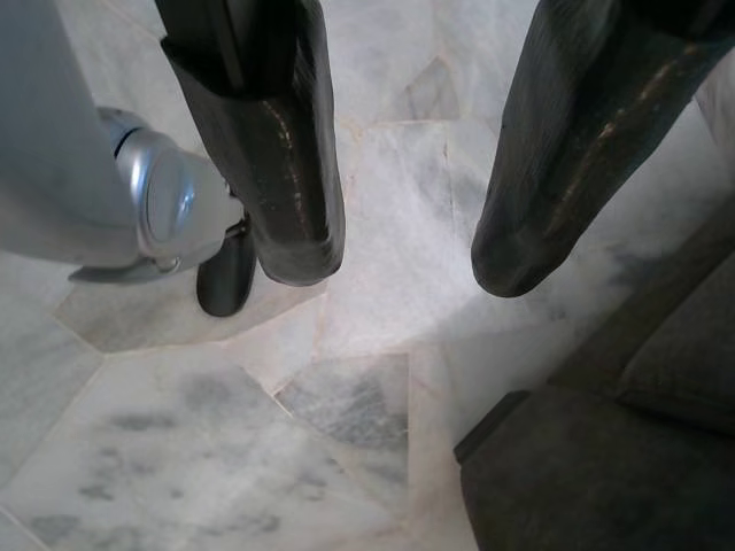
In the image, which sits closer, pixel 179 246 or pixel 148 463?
pixel 179 246

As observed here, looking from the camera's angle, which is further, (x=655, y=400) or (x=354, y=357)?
(x=354, y=357)

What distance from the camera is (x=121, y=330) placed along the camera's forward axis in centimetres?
58.2

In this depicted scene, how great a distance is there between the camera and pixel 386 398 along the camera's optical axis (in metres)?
0.634

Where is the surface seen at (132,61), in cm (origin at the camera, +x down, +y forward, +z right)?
(-29.1, 59.1, -31.3)

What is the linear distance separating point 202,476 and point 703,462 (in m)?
0.548

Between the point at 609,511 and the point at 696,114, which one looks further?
the point at 696,114

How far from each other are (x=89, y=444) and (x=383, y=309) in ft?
1.371

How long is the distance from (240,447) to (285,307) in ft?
0.639

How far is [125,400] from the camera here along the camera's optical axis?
1.904 feet

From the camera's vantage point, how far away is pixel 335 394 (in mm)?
623

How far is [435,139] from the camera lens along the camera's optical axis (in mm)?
655

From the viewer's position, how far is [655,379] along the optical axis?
1.270 ft

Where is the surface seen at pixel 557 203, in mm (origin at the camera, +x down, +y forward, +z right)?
(-11, 66, 28)

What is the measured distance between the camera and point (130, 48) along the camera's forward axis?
0.591 m

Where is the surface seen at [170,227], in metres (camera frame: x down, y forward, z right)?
(-0.031, 0.264, -0.116)

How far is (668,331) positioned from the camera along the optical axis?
0.415m

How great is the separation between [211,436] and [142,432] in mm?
87

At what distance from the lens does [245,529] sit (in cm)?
60.0

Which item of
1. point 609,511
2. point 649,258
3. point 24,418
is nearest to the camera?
point 609,511

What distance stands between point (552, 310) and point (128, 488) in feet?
2.097

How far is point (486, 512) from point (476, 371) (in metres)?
0.235

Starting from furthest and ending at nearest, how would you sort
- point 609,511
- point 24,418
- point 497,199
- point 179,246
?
point 24,418
point 609,511
point 179,246
point 497,199
